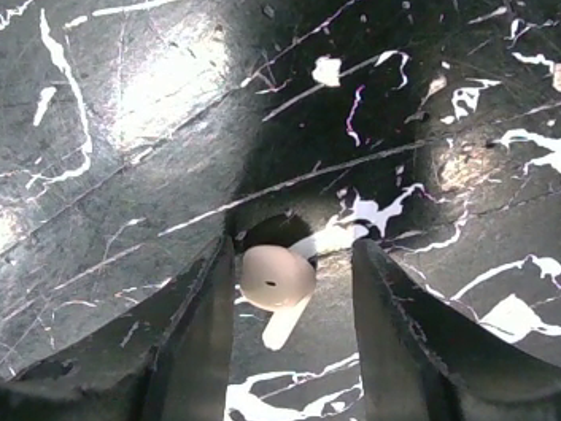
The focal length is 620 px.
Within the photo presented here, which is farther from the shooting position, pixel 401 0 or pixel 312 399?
pixel 312 399

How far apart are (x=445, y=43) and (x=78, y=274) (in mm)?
107

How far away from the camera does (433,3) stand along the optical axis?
12.1 cm

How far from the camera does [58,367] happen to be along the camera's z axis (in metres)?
0.076

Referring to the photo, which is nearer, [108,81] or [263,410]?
[108,81]

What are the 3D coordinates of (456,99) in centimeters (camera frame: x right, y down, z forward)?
(3.8, -2.4, 13.1)

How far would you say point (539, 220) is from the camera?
0.470 feet

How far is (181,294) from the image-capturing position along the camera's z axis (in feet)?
0.349

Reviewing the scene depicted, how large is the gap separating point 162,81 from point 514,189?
8.2 cm

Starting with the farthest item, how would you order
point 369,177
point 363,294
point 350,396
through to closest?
point 350,396 > point 369,177 > point 363,294

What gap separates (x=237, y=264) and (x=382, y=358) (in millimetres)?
68

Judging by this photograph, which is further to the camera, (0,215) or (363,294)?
(0,215)

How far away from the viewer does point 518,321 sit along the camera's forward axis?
15.8cm

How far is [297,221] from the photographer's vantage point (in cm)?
15.0

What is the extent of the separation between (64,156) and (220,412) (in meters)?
0.069

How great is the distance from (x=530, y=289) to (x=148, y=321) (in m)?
0.100

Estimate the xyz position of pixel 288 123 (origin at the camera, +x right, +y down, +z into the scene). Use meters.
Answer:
(0.002, -0.019, 0.137)

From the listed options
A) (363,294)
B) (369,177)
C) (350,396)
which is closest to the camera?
(363,294)

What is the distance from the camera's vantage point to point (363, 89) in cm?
13.2

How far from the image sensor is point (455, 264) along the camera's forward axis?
0.152 m

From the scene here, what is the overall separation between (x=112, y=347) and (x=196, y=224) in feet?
0.230

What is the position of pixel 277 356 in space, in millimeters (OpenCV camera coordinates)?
(-1, 39, 172)

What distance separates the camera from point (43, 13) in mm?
130
